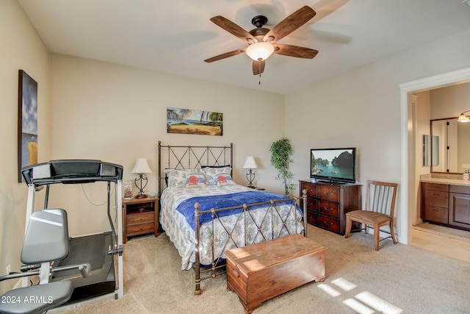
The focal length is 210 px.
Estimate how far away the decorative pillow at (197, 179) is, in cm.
401.0
